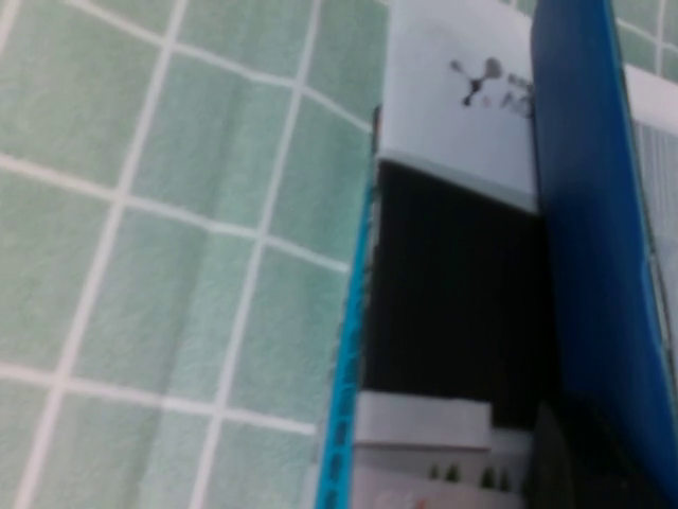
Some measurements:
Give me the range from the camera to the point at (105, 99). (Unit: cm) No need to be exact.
about 13 cm
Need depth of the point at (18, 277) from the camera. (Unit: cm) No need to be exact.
about 12 cm
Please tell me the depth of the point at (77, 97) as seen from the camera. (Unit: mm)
about 128 mm
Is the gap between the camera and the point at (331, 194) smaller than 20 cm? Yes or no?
yes
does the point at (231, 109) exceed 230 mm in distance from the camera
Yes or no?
no
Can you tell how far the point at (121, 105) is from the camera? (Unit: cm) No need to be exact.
about 13 cm
